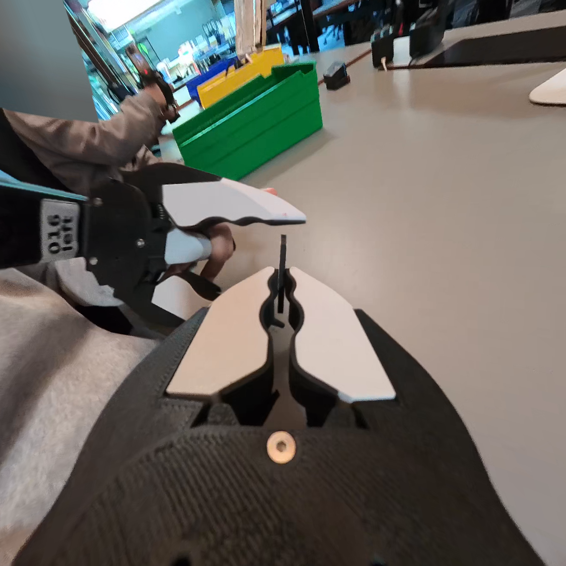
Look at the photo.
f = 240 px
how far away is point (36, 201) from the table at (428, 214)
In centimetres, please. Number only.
30.6
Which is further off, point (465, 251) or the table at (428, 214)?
table at (428, 214)
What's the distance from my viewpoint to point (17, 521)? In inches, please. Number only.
5.9
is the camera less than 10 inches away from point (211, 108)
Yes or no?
no
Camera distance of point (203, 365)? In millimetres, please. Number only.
72
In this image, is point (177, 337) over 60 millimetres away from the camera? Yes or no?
yes
